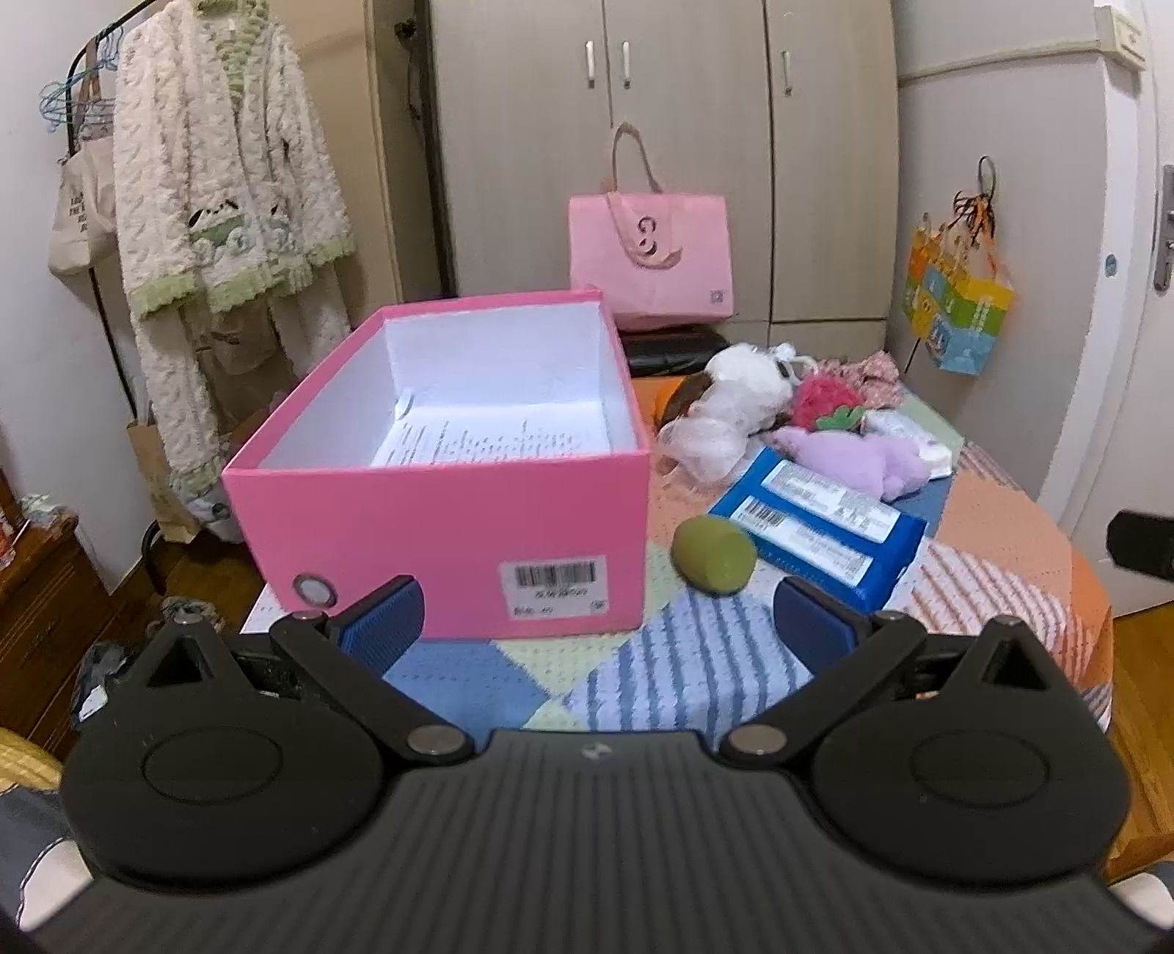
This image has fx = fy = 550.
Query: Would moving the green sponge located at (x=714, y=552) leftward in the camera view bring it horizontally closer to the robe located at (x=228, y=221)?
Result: yes
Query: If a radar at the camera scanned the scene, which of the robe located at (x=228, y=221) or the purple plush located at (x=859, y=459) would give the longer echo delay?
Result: the robe
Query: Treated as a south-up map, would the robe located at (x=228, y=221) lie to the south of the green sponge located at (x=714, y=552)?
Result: yes
